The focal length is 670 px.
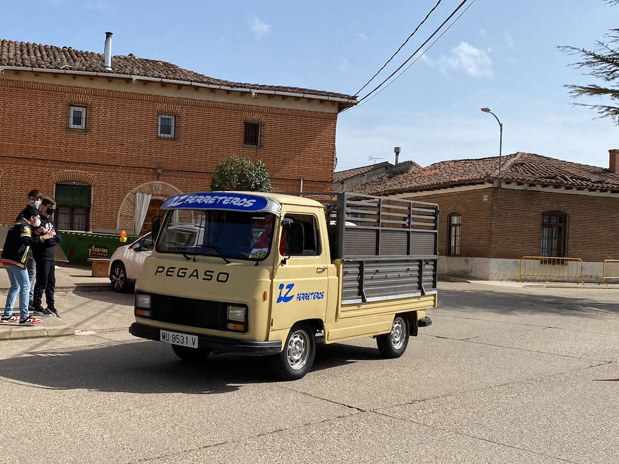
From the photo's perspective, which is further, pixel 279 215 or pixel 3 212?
pixel 3 212

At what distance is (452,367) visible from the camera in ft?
28.1

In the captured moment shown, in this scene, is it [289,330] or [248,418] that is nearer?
[248,418]

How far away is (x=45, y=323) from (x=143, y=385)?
12.4 feet

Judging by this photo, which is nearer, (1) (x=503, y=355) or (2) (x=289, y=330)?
(2) (x=289, y=330)

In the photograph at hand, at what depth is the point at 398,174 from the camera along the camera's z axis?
130ft

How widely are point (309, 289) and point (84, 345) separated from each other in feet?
11.6

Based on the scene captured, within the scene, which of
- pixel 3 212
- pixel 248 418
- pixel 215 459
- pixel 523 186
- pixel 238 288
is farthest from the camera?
pixel 523 186

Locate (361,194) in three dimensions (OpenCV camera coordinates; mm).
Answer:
(617, -448, 8099)

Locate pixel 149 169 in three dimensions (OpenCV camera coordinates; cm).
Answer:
(-601, -235, 2492)

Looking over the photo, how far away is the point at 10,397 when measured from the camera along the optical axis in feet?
19.0

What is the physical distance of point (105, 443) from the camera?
15.3ft

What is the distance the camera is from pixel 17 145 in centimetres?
2312

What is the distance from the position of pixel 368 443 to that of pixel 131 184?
2116 cm

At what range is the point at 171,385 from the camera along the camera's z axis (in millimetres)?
6701

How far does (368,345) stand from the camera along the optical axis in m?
10.0

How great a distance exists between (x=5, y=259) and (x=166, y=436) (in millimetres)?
5727

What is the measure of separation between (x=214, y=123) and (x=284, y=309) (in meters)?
19.8

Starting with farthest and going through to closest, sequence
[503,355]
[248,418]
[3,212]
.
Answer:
1. [3,212]
2. [503,355]
3. [248,418]

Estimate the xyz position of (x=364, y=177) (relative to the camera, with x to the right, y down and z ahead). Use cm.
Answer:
(329, -323, 4033)

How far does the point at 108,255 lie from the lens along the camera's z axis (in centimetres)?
1986

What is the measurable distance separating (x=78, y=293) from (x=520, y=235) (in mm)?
20422

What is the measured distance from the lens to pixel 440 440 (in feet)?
17.1
